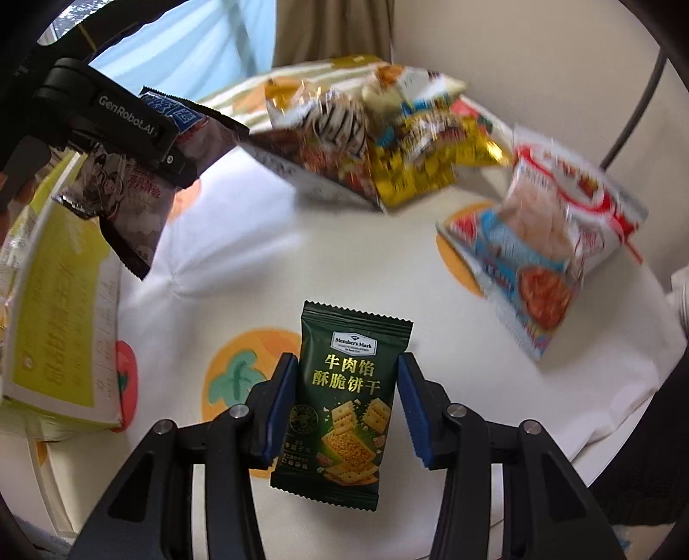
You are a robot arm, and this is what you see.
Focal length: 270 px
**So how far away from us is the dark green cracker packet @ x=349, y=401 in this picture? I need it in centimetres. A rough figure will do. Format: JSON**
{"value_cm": 11}

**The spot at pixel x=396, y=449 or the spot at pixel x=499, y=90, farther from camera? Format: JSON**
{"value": "spot at pixel x=499, y=90"}

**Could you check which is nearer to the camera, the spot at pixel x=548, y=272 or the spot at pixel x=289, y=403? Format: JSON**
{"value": "spot at pixel x=289, y=403"}

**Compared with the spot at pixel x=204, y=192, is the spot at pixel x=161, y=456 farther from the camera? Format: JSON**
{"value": false}

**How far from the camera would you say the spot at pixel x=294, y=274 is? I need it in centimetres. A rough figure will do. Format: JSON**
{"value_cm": 19}

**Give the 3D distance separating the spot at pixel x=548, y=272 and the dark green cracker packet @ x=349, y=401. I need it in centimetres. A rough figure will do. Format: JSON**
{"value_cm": 14}

